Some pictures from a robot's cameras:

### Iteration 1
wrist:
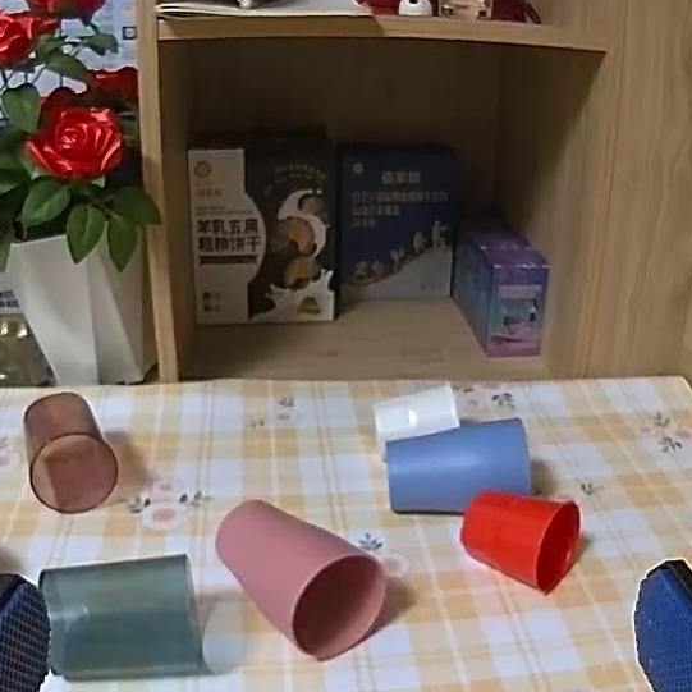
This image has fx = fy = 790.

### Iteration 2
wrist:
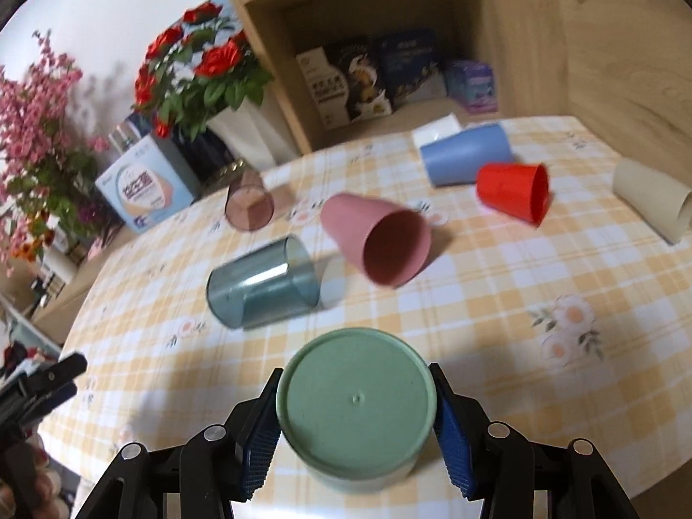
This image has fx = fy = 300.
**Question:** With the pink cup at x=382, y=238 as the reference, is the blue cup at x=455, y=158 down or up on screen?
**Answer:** Up

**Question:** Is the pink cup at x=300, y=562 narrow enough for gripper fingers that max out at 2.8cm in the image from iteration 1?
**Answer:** No

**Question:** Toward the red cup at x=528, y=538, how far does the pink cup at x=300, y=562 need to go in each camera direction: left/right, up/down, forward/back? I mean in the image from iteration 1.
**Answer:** Right: 14.6cm, up: 0.1cm, forward: 4.9cm

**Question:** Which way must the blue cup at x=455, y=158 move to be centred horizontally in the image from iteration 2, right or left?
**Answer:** Left

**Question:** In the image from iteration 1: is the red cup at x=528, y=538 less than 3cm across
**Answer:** No

